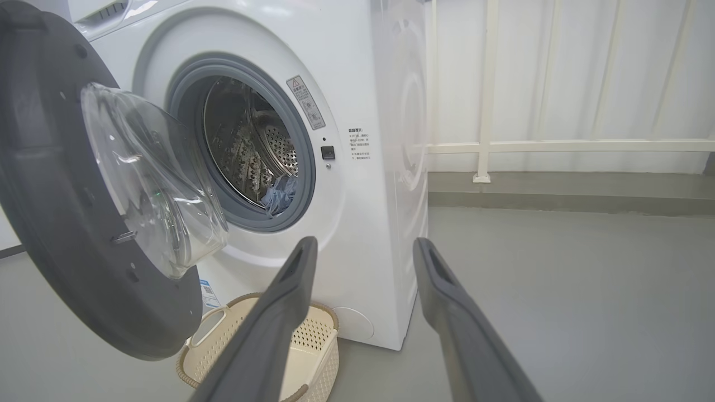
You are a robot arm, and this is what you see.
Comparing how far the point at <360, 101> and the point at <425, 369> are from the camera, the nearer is the point at <360, 101>.
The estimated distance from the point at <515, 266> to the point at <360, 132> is 72.5 cm.
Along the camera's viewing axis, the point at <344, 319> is 62.8 cm out.
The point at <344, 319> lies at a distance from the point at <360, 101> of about 46.4 cm.
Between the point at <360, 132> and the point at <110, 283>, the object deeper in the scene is the point at <360, 132>.
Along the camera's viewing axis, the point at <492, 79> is 111.1 cm out.
